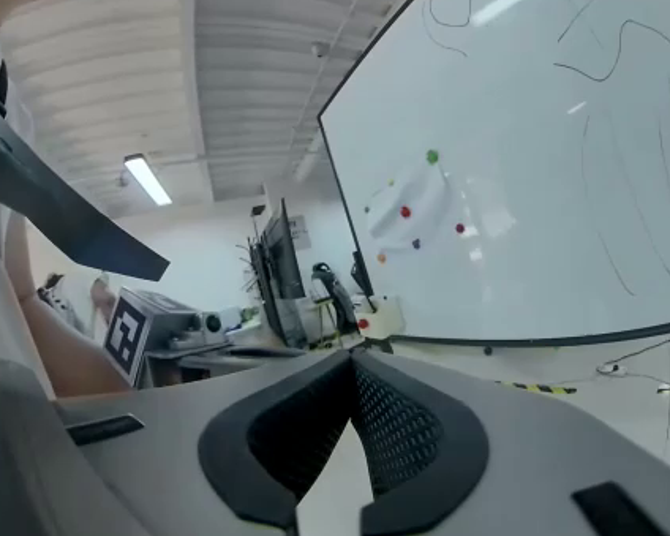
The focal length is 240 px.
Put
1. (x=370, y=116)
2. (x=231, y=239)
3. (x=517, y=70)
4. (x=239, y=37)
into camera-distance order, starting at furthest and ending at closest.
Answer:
(x=231, y=239), (x=239, y=37), (x=370, y=116), (x=517, y=70)

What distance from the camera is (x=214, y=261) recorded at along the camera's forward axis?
374.4 centimetres

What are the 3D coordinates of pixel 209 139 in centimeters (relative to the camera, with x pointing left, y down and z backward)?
(163.7, -156.4, -256.0)

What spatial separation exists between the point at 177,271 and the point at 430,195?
4074 mm

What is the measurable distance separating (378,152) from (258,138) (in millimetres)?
2858

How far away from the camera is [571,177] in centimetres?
28.6

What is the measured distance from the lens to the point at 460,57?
366 millimetres

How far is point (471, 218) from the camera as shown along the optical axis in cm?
48.3

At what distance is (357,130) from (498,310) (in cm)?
69.7

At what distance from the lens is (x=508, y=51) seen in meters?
0.281

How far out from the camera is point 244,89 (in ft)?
6.313

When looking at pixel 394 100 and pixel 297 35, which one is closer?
pixel 394 100

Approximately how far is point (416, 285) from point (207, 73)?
2440 mm

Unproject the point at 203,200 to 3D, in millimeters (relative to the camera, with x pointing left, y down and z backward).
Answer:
(2310, -1108, -3739)

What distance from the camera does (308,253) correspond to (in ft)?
13.914

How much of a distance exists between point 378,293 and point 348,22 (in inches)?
87.62

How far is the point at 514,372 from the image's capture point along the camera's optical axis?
1522mm

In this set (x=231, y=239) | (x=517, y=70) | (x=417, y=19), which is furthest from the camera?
(x=231, y=239)

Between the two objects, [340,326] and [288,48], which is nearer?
[288,48]

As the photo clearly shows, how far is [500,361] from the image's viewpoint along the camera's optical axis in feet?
5.687

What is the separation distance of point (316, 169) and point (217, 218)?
2042mm

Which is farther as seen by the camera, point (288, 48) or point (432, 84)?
point (288, 48)

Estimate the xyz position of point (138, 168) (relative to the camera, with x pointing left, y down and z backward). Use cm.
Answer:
(202.9, -91.9, -190.5)
